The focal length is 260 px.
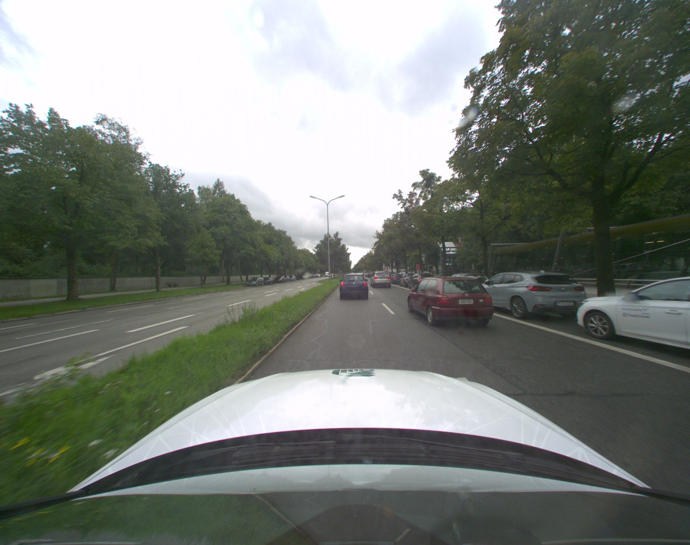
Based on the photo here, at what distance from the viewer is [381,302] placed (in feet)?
42.2

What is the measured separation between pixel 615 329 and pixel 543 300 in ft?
7.35

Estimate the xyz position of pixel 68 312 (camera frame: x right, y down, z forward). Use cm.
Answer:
(-1541, 225, 1412)

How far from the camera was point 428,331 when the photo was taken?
6549 millimetres

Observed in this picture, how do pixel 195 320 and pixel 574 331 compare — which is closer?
pixel 574 331

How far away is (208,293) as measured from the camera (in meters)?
28.0

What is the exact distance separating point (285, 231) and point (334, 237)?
83.1ft

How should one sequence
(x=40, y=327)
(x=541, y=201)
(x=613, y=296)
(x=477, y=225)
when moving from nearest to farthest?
1. (x=613, y=296)
2. (x=40, y=327)
3. (x=541, y=201)
4. (x=477, y=225)

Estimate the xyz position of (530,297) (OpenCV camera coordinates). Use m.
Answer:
(5.50, 0.80, 7.86)

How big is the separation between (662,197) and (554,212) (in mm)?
26095

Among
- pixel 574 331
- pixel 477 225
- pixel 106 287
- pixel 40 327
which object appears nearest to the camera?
pixel 574 331

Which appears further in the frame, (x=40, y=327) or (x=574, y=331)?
(x=40, y=327)

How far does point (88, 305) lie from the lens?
1553 cm

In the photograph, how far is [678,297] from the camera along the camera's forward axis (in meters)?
4.47

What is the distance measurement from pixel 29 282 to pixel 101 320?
23.9 m

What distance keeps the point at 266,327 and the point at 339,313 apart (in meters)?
4.44

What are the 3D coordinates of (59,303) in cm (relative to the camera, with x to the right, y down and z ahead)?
(-1859, 206, 1654)

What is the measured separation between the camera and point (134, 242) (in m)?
18.4

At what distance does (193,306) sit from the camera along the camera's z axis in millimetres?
14028

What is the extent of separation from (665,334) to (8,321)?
22153 mm

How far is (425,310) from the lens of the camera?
26.1ft

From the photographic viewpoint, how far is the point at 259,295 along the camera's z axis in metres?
20.0

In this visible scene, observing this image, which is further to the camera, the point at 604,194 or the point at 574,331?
the point at 604,194
